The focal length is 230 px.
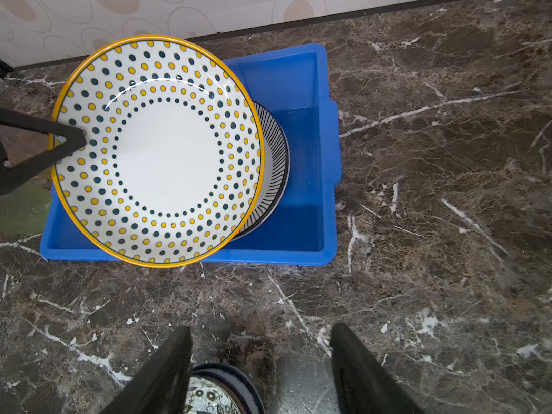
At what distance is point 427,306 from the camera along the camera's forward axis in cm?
28.2

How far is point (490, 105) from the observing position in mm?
326

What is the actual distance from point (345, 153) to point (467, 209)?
160mm

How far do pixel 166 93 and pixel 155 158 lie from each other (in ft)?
0.209

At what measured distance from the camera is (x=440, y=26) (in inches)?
14.46

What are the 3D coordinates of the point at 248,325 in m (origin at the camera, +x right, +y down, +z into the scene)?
(-0.038, 0.147, 0.307)

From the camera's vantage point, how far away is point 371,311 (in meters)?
0.290

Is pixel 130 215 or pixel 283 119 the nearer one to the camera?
pixel 130 215

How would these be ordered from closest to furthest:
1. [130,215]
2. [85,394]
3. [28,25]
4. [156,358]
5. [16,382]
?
[156,358], [130,215], [85,394], [16,382], [28,25]

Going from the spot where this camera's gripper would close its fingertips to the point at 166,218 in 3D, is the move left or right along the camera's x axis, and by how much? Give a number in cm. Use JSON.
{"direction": "left", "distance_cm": 11.3}

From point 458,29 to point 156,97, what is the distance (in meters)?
0.439

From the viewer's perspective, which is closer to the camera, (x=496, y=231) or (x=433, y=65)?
(x=496, y=231)

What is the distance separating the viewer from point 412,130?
13.20 inches

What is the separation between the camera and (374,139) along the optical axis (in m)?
0.341

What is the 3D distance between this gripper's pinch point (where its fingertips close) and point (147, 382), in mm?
43

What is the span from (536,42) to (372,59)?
0.206 meters

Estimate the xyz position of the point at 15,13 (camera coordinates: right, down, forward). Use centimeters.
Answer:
(-54.5, -37.9, 44.6)

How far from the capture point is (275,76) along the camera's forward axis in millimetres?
309

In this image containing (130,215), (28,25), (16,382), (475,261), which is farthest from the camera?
(28,25)

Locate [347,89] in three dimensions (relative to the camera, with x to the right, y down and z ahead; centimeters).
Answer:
(11.1, -17.1, 36.8)

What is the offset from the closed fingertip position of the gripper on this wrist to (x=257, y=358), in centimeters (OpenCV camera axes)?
(-1.8, 13.1, 20.2)

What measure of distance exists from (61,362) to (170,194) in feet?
1.081

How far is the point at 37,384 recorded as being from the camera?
0.333 metres

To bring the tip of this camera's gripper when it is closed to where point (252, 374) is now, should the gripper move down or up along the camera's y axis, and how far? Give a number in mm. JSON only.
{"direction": "down", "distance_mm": 148}

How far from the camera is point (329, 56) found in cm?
38.9

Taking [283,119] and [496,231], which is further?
[283,119]

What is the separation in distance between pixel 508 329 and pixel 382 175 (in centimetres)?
20.4
